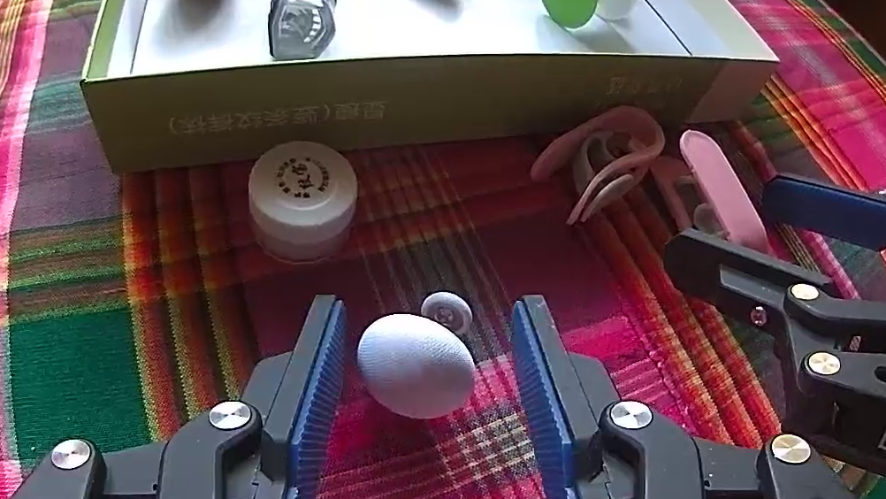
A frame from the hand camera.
Q: Is the round white cap at pixel (303, 188) narrow enough to fit between gripper fingers opened all the way to 1.1 cm? True or false?
A: False
Q: In the image, going from the round white cap at pixel (303, 188) to the box at pixel (465, 56), is the direction up or down?
A: up
Q: Left or right: in which direction does the round white cap at pixel (303, 188) need to move to be horizontally centred, with the camera kept still?
A: right
